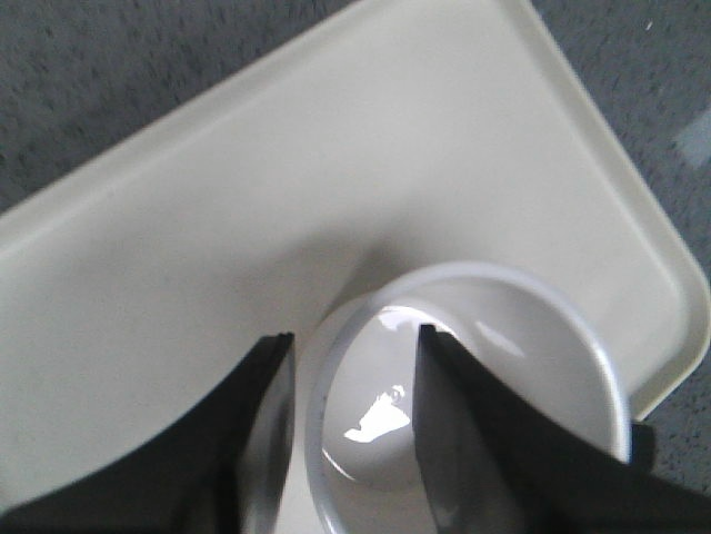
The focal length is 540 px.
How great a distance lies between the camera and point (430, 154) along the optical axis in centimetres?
24.9

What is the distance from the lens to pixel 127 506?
0.195ft

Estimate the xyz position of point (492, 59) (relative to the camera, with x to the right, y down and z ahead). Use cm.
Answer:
(6.5, -8.7, 26.1)

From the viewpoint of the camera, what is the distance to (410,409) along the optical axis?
234 mm

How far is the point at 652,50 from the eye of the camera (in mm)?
286

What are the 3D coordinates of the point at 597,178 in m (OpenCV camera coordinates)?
(0.117, -0.031, 0.265)

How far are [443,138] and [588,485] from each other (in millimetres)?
202

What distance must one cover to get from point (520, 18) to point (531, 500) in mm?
247

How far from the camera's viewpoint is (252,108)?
0.233 metres

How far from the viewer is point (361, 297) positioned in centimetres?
23.5

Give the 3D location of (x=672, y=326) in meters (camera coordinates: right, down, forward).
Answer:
(0.151, 0.040, 0.263)

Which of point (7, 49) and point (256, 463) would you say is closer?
point (256, 463)

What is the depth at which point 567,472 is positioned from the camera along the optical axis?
6.8cm

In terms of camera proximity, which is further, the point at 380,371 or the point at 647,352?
the point at 647,352

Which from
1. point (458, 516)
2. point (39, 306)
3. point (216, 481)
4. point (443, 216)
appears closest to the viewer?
point (216, 481)

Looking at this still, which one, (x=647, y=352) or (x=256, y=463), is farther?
(x=647, y=352)

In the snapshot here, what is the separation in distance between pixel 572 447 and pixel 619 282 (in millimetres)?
210

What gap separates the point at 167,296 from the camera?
0.716ft

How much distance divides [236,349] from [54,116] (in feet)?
0.387

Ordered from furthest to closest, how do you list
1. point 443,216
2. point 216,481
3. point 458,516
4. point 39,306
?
point 443,216
point 39,306
point 458,516
point 216,481

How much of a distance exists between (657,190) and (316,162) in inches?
6.82

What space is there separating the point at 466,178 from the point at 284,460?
17.4 cm

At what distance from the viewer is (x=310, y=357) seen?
227 mm
